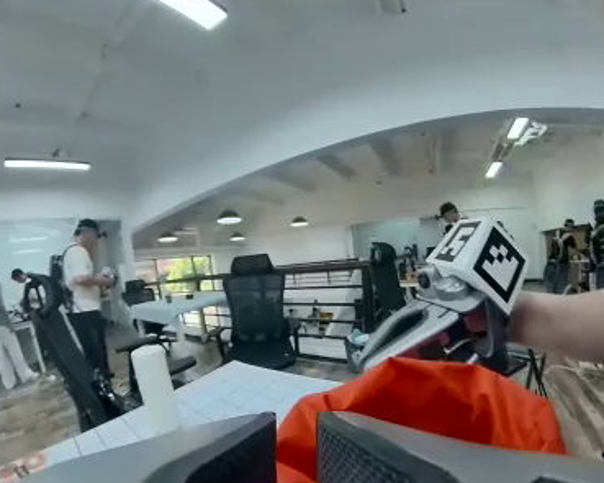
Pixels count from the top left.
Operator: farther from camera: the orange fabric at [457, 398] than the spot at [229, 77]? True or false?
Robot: False.
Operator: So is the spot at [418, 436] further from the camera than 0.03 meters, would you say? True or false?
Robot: True.
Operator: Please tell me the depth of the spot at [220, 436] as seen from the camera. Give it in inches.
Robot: About 2.8 inches.
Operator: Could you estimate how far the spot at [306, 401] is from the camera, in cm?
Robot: About 15.3 centimeters.
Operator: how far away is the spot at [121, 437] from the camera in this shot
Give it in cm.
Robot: About 32.1 centimeters.
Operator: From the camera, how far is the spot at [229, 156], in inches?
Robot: About 123.8 inches.
